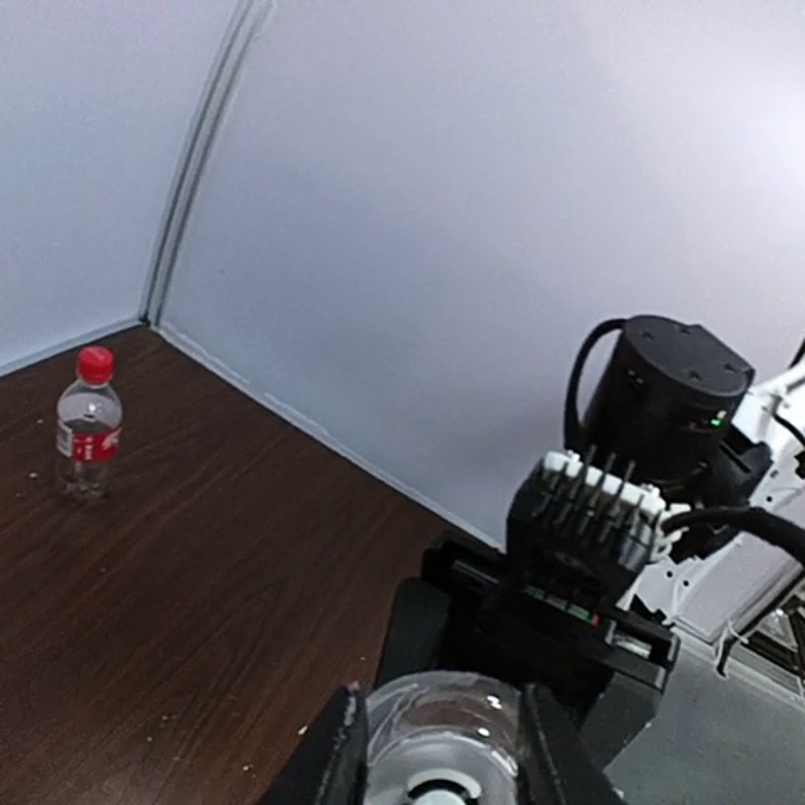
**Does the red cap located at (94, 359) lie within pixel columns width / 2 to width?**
no

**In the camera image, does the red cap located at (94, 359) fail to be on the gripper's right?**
yes

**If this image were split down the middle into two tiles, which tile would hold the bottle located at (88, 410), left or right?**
left

